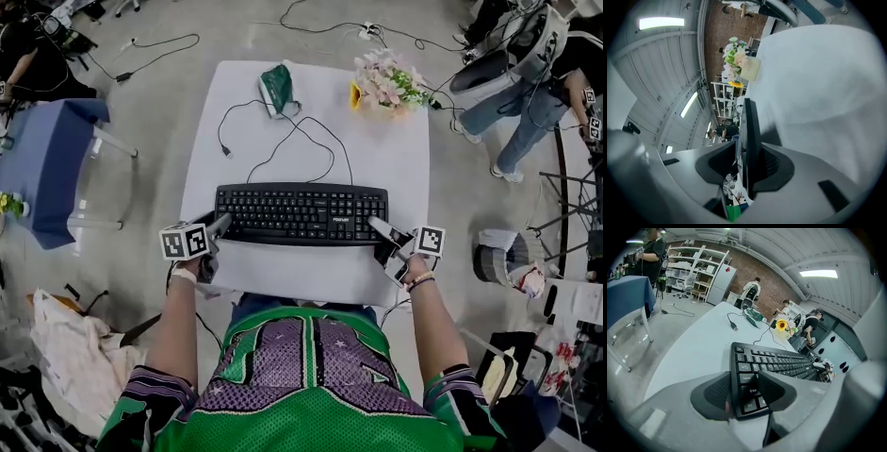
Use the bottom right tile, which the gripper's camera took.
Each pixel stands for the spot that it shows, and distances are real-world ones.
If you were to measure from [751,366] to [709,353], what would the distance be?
89mm

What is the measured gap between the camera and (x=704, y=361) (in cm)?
10.8

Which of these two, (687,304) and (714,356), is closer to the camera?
(714,356)

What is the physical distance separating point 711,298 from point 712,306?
322 mm

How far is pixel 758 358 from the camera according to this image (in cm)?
14.1

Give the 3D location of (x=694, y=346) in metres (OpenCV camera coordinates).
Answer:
(-0.102, 0.016, 0.116)

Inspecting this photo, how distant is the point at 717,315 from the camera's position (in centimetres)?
25.3

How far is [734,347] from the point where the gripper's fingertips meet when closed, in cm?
5.8

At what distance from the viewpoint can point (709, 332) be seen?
16.6 cm

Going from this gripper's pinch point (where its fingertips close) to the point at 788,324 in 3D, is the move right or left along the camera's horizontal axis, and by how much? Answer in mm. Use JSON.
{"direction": "right", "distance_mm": 329}

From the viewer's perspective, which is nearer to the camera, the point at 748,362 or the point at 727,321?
the point at 748,362

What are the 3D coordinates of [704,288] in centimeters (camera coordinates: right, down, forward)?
(-159.5, -200.5, 203.1)

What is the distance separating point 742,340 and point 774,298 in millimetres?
3457

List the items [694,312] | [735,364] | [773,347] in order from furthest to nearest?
[694,312] → [773,347] → [735,364]

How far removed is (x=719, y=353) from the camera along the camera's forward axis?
139 mm

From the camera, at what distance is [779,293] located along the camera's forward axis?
100.53 inches

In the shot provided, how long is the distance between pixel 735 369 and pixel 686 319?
1668 mm

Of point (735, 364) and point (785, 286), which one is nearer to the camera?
point (735, 364)

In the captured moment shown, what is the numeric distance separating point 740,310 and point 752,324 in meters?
0.194

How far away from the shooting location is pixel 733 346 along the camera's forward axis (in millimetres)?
148

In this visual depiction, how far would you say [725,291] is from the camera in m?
2.006

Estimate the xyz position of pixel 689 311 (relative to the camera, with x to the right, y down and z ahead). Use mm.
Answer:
(-1414, -701, 1334)

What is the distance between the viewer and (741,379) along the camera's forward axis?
96 millimetres

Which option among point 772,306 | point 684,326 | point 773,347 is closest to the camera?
point 773,347

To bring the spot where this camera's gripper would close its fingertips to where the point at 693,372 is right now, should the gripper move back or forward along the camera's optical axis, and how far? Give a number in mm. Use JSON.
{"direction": "back", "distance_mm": 28}

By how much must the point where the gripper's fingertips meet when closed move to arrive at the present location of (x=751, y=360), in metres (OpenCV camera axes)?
(0.005, -0.008, 0.021)

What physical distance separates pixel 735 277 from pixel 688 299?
2.043 meters
